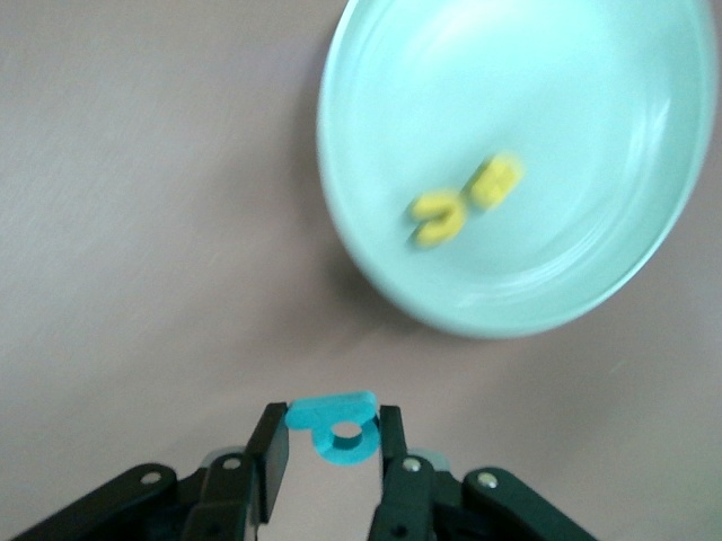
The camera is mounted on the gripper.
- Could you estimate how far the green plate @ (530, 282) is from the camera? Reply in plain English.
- The green plate @ (530, 282) appears at a camera distance of 24.1 centimetres.
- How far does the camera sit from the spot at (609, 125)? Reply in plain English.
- Measured from the camera, the spot at (609, 125) is 23.2 centimetres away.
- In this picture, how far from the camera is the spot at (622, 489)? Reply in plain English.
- The camera is separated from the spot at (622, 489) by 30.8 centimetres.
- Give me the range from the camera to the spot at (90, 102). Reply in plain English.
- The spot at (90, 102) is at a depth of 18.4 centimetres.
